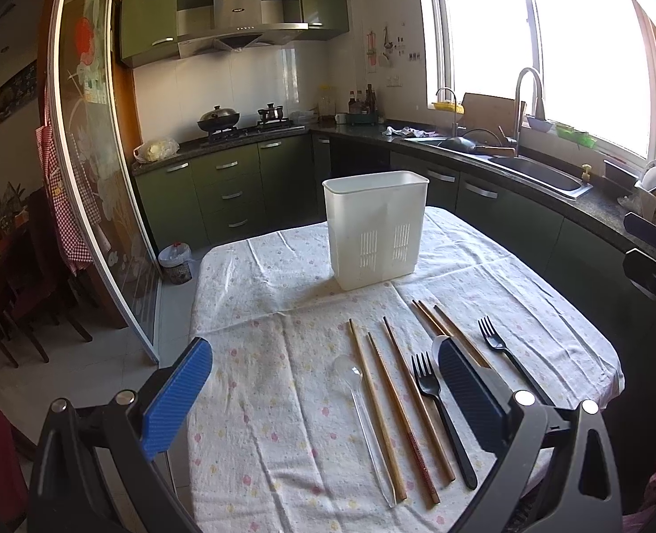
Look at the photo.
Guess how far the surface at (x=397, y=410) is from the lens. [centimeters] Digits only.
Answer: 25.2
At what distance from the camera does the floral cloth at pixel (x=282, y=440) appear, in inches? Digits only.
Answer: 9.1
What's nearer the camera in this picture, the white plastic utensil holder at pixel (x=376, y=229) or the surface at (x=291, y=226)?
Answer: white plastic utensil holder at pixel (x=376, y=229)
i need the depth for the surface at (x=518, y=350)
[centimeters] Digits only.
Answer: 28.8
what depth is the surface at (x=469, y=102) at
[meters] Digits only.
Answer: 1.171
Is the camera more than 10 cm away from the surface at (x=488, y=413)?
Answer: no
